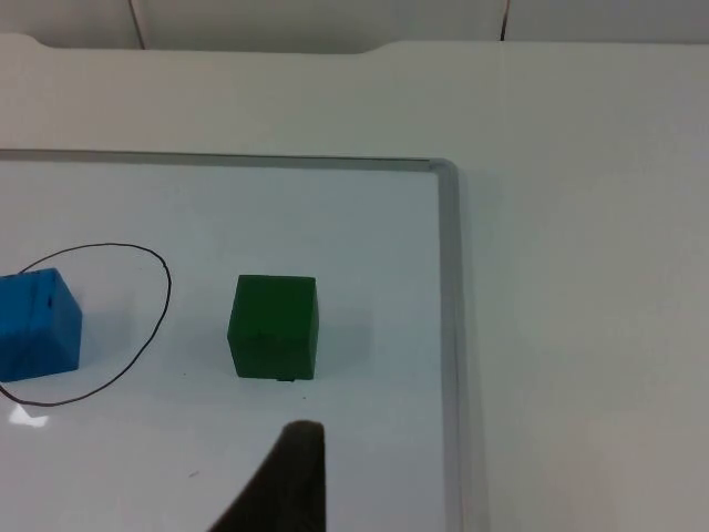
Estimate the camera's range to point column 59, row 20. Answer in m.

0.75m

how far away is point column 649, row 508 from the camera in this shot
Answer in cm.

38cm

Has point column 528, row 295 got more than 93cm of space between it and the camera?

no

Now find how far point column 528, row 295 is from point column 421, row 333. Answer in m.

0.09m

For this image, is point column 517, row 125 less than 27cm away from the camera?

no

